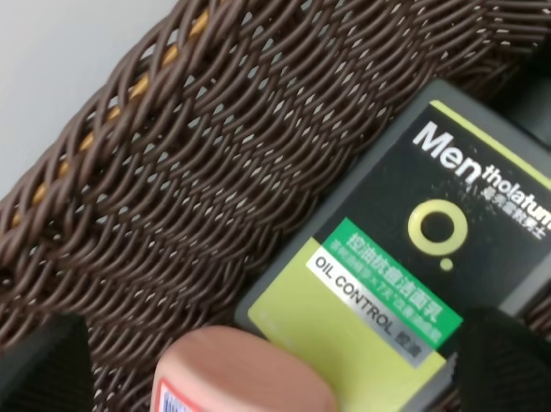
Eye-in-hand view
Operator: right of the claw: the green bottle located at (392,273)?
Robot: Yes
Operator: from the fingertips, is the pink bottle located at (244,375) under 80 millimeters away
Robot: Yes
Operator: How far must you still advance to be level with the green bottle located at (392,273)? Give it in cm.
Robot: 3.9 centimeters
